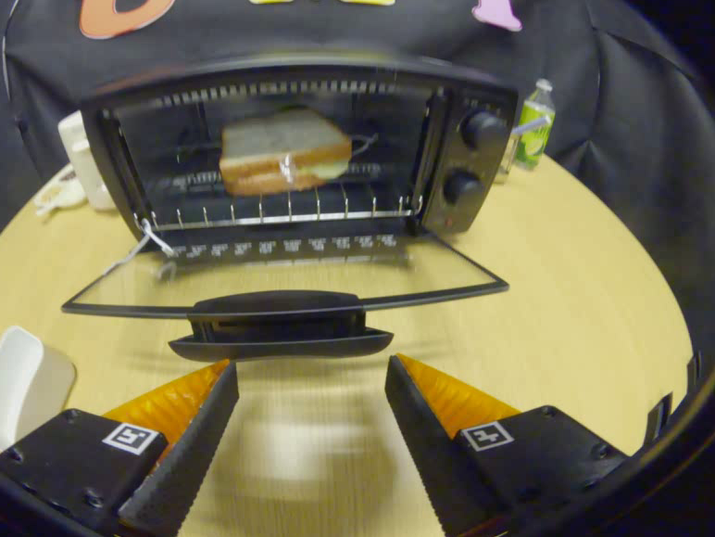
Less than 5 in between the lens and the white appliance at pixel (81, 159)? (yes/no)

No.

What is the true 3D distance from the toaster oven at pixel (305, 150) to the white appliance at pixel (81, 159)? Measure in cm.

31.9 cm.

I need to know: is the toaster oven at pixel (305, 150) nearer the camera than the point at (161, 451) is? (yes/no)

No.

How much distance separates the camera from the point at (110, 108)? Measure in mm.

121 mm.

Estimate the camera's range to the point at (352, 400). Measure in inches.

7.6 in.

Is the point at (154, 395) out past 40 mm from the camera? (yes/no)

Yes.

